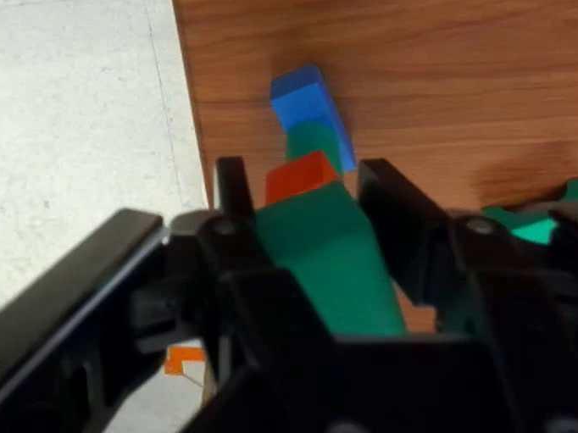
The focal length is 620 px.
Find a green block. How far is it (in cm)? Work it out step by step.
Position in the image: (312, 137)
Edges: (287, 136), (339, 150)
Size in the image = sqrt((339 - 287)**2 + (150 - 136)**2) = 54 px
Real size ~ 2.9 cm
Distance = focal length * real size / size in the image = 620 * 2.9 / 54 = 33.3 cm
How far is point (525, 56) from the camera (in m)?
0.34
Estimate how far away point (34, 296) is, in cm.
10.3
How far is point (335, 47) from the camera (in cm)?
35.5
